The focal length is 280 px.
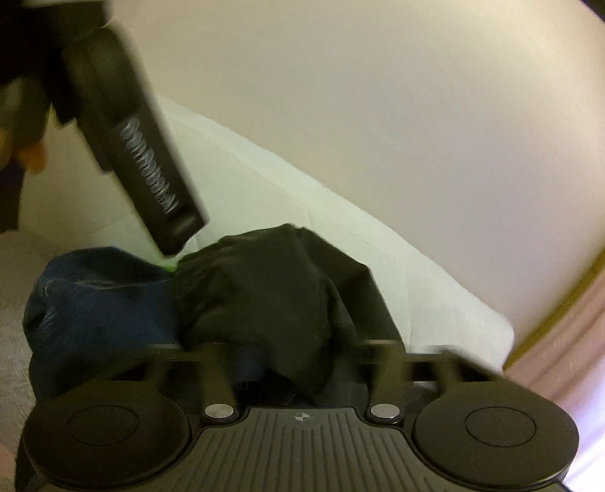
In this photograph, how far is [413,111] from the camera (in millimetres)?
397

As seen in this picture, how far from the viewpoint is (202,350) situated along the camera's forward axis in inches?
3.33

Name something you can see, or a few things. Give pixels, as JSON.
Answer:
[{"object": "black pants", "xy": [264, 302]}]

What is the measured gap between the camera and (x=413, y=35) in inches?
12.37

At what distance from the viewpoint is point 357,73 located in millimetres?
355

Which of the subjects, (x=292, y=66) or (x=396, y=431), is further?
(x=292, y=66)

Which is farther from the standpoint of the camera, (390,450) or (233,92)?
(233,92)

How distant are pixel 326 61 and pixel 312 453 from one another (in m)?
0.445

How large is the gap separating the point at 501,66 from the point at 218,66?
1.646 ft

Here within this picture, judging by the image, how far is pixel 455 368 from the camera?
0.074 meters

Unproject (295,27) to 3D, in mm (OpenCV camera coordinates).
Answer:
(-15, -339, 303)

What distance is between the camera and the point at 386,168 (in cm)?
45.2

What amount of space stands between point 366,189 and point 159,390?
0.461m

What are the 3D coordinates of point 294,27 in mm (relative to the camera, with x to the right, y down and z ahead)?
(-17, -339, 303)

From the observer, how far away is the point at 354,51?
0.333 meters

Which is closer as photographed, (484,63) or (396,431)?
(396,431)

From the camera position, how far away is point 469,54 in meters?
0.327

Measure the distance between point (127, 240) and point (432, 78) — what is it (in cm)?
51.5
